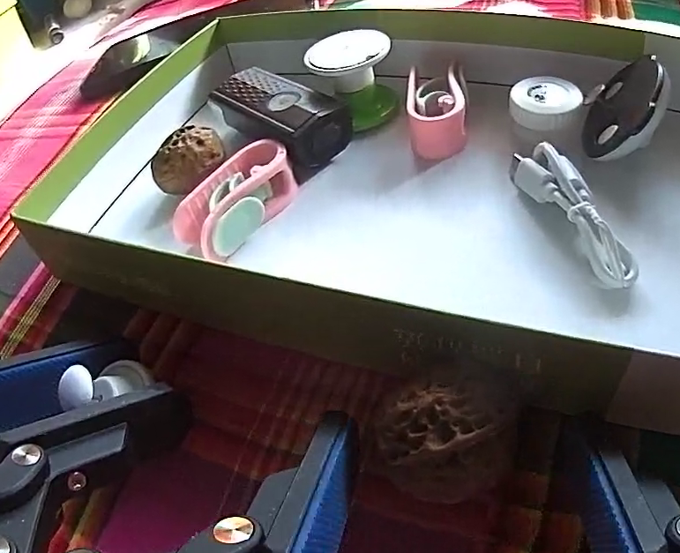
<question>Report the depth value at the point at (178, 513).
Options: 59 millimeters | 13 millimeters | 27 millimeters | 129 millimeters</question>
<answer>129 millimeters</answer>
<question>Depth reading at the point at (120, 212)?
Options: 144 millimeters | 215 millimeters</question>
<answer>215 millimeters</answer>
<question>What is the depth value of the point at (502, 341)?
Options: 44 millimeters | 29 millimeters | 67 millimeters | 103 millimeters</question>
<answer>103 millimeters</answer>
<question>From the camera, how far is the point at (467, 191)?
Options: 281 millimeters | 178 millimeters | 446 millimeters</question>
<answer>178 millimeters</answer>
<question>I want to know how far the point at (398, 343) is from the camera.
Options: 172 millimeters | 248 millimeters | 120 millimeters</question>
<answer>120 millimeters</answer>
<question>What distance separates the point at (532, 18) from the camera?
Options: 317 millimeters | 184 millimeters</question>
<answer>184 millimeters</answer>
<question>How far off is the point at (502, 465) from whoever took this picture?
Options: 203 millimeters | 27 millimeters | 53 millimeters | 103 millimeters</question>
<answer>103 millimeters</answer>
